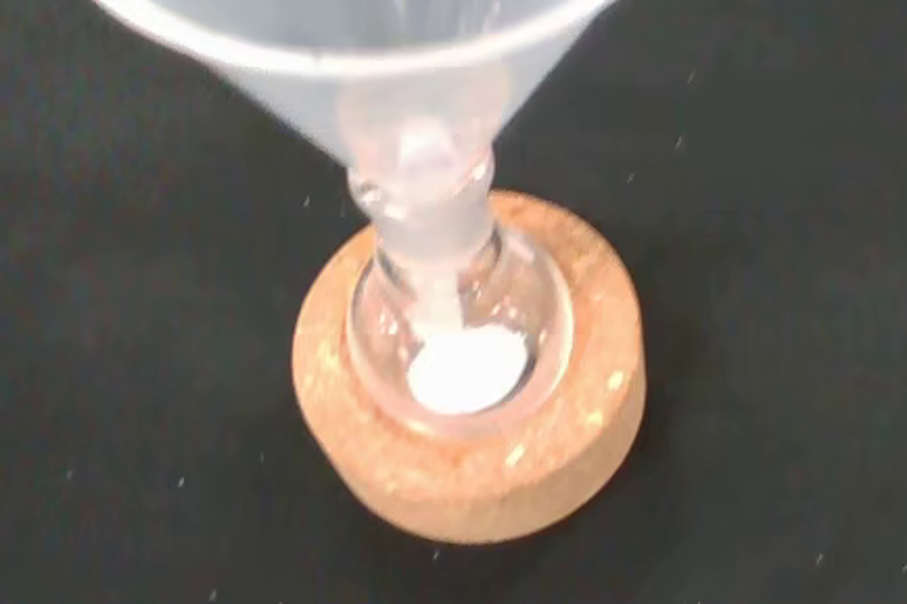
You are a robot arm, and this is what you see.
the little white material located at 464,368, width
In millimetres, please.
17 mm
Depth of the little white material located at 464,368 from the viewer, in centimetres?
27.2 cm
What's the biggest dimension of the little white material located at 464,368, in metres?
0.026 m
